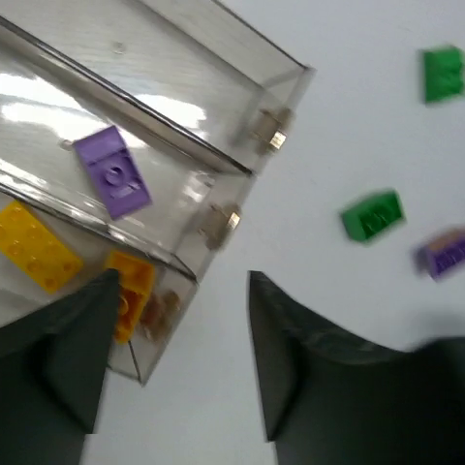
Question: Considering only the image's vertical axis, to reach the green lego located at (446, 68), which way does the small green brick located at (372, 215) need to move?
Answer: Up

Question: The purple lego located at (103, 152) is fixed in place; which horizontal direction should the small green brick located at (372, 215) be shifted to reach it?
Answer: Left

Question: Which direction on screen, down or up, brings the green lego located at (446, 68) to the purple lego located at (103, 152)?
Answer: Down

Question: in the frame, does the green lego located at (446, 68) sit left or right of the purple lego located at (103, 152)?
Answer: Right

